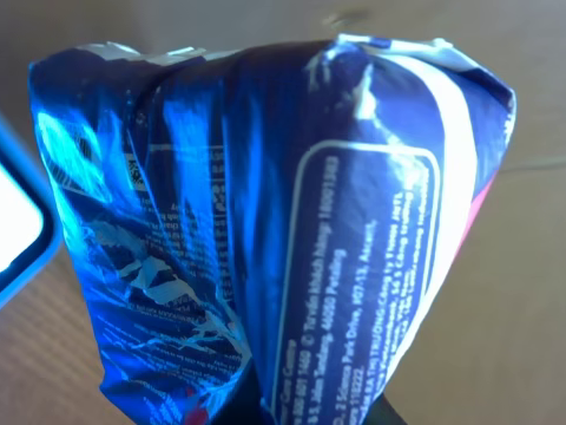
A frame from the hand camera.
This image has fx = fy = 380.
Give me the range from the camera to the spot at (307, 354). Measure in cm. Return JSON.
Answer: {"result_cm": 6.1}
Estimate how far from the lens the spot at (406, 381) is. Measure in cm. Return JSON.
Answer: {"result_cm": 36.8}
Depth estimate for the spot at (37, 339), please. Measure in cm. Return JSON.
Answer: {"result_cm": 26.1}
What's the depth to the spot at (38, 19)? Measure in cm. Return JSON.
Answer: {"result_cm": 19.5}
Which sits further from the lens, the spot at (498, 327) or the spot at (509, 222)? Return JSON.
Answer: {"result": "spot at (498, 327)"}
